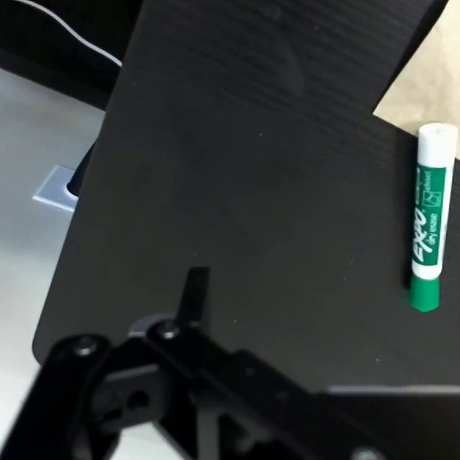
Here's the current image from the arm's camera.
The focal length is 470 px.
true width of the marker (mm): 17
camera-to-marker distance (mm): 235
